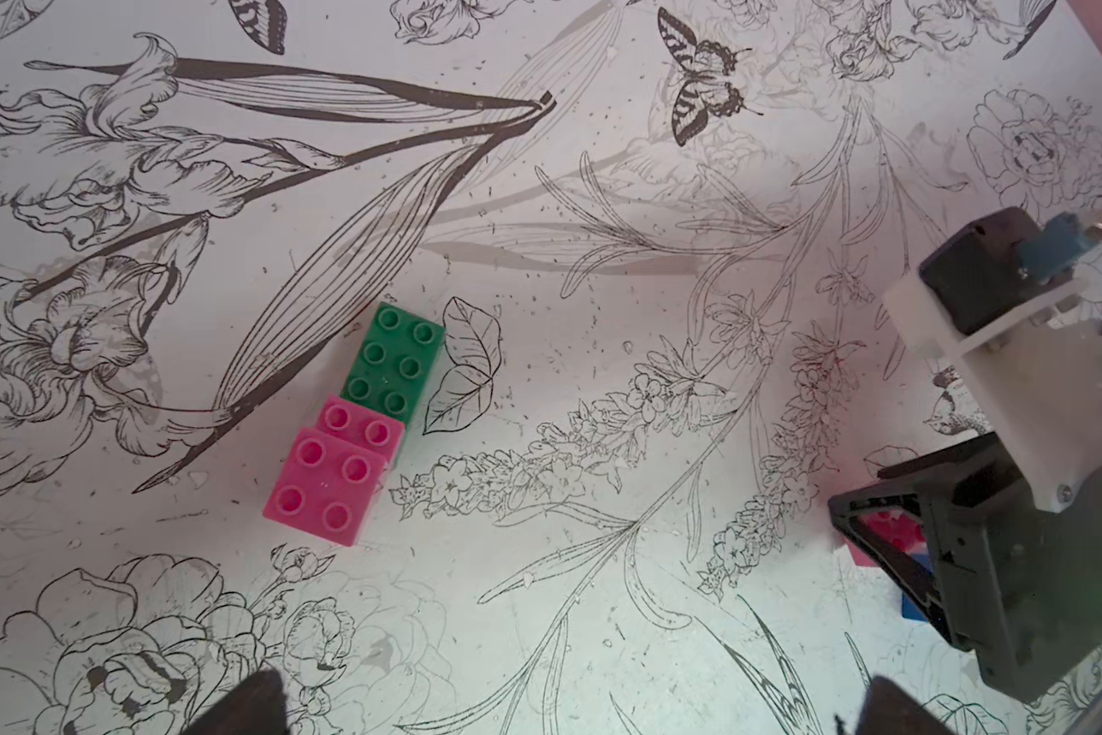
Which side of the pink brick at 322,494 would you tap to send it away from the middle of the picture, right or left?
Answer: right
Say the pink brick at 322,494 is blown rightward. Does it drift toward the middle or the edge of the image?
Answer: the middle
